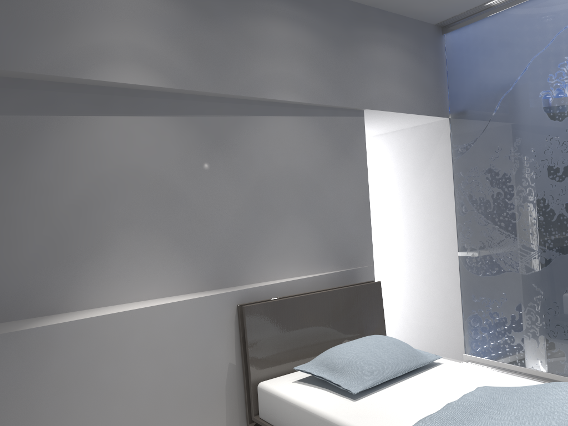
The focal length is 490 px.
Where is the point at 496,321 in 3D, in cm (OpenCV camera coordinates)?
(162, 83, 375)

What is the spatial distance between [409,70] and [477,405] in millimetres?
2591

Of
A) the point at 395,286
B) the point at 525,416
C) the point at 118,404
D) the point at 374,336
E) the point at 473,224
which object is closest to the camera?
the point at 525,416

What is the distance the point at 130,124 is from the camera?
2.53m

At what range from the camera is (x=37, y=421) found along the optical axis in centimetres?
201

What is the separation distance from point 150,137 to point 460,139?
251cm

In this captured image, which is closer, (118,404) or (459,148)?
(118,404)

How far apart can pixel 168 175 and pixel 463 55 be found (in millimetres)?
2589

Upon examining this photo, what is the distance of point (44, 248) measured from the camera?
228cm

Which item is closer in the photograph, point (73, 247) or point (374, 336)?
point (73, 247)

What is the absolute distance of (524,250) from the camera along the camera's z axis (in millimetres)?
3543

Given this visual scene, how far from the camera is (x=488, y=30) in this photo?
369 centimetres

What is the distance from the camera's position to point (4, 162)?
7.24 feet

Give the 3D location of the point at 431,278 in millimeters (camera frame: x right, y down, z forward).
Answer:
(1277, 565, 4265)

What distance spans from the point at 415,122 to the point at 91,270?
2.87 metres

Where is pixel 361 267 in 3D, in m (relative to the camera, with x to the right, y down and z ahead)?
(0.53, 0.38, 3.39)

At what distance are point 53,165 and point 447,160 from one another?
9.87 ft

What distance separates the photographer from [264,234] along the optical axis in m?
2.97

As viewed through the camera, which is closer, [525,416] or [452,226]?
[525,416]

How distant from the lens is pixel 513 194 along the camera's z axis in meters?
3.59

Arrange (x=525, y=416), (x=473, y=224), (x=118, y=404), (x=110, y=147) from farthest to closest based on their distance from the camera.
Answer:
(x=473, y=224)
(x=110, y=147)
(x=118, y=404)
(x=525, y=416)

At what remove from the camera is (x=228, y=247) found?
9.28 ft

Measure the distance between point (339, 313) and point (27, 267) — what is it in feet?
5.63
